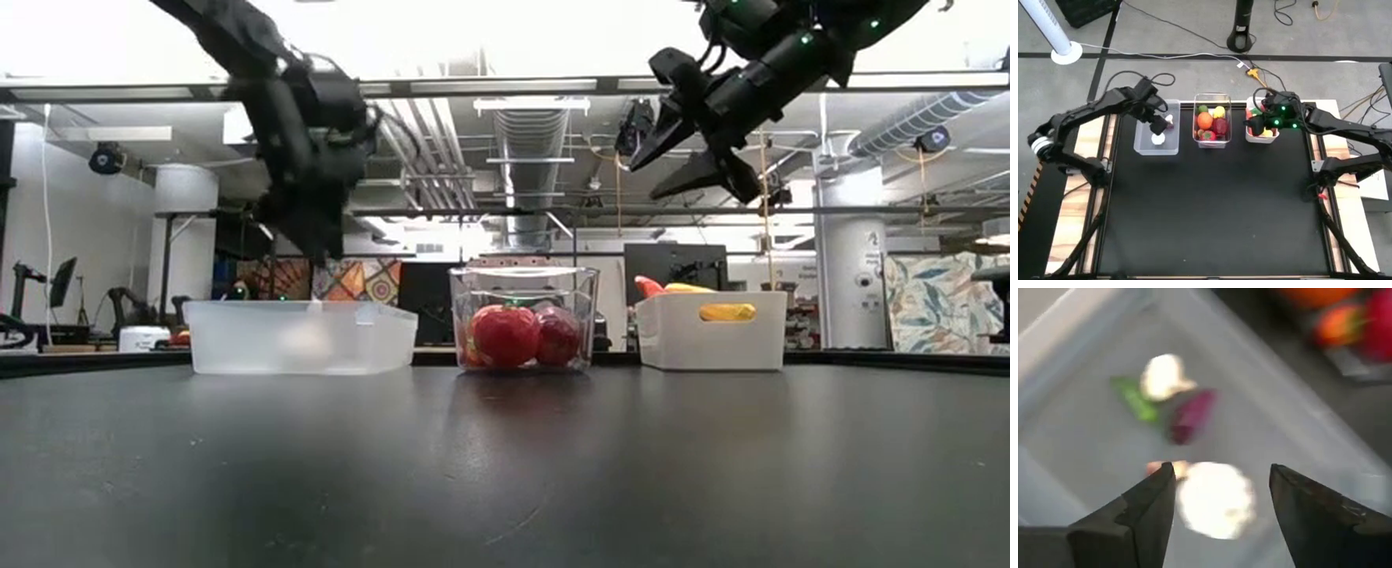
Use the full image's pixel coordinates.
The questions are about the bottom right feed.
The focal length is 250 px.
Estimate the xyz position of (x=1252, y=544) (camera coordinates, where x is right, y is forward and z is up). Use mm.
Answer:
(42, 225, -104)

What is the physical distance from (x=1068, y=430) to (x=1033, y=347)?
7.4 centimetres

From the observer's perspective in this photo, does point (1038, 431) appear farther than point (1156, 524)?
Yes

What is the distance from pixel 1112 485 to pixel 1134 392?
84 mm

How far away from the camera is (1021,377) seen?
0.585 ft

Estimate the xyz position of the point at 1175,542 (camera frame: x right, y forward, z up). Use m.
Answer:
(-0.025, 0.218, -0.100)

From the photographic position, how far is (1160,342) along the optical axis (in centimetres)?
22.5

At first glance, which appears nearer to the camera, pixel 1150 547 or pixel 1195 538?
pixel 1150 547

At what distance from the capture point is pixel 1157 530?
0.254 feet

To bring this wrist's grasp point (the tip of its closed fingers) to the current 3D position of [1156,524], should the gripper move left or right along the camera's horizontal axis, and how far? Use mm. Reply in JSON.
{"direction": "left", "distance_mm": 23}

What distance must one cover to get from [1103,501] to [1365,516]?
203mm

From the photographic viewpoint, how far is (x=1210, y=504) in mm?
187

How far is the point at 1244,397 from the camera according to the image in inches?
9.07

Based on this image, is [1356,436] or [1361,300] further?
[1356,436]

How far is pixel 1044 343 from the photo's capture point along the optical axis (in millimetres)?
173

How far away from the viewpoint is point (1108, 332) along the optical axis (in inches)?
8.35

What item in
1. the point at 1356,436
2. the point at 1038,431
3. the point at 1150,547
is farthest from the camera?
the point at 1356,436

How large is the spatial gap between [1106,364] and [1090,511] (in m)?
0.129

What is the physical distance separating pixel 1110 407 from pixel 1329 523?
19.8 centimetres

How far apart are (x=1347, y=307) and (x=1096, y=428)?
0.782 ft

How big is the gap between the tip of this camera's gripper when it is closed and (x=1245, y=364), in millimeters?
113

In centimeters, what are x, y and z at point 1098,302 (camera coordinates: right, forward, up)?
(-7.7, 18.0, 9.1)

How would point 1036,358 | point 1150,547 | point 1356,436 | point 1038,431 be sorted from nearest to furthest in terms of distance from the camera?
point 1150,547 < point 1036,358 < point 1038,431 < point 1356,436

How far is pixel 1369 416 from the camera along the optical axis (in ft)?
0.799

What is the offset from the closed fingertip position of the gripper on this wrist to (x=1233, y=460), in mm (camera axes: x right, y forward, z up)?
(17, 118, -10)

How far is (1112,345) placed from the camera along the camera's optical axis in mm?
220

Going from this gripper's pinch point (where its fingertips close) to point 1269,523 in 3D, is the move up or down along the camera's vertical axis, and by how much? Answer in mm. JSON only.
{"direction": "down", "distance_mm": 66}
